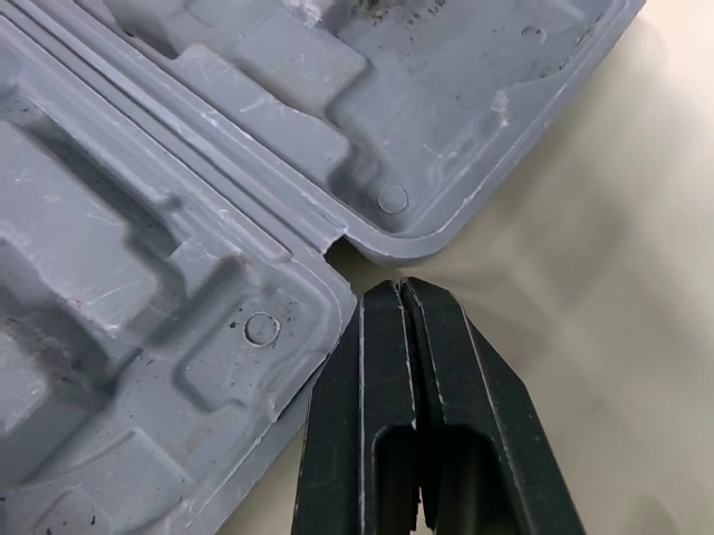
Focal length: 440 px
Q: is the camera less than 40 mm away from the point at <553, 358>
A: no
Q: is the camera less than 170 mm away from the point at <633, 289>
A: yes
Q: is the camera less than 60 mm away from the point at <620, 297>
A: no
